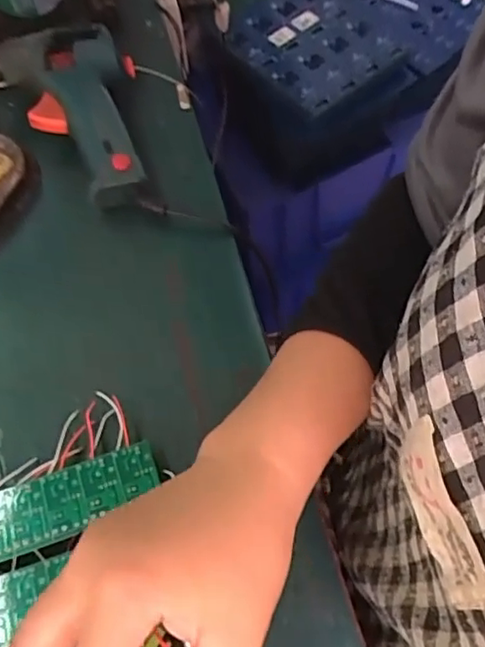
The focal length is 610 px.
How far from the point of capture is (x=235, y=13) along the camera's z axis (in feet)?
2.675

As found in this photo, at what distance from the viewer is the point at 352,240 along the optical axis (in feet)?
1.182

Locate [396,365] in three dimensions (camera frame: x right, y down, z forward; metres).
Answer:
(0.055, 0.015, 0.217)

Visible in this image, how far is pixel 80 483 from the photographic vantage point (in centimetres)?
32.8

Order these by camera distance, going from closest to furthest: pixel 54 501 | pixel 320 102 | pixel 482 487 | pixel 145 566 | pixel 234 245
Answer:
1. pixel 482 487
2. pixel 145 566
3. pixel 54 501
4. pixel 234 245
5. pixel 320 102

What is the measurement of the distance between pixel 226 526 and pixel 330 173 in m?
0.701

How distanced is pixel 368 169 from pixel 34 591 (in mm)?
754

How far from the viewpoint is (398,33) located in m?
0.842

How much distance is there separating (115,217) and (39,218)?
6.3 centimetres

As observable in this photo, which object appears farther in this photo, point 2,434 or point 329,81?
point 329,81

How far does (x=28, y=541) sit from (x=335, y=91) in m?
0.620

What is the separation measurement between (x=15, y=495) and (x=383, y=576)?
0.197 meters

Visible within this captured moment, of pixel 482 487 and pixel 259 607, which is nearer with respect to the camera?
pixel 482 487

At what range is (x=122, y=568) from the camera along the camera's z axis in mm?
207

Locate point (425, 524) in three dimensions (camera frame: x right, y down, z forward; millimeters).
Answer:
(64, 71, 208)

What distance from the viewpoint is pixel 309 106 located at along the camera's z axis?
0.742 meters

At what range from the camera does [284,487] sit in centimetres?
24.6

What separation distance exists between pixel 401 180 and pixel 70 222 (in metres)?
0.223

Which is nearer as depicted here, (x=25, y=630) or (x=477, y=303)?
(x=477, y=303)

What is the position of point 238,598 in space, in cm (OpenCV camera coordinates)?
(-0.1, 10.3, 22.0)

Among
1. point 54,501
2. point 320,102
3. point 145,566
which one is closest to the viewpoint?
point 145,566

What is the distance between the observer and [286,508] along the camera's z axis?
0.240 meters

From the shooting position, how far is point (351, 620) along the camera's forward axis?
0.989 ft
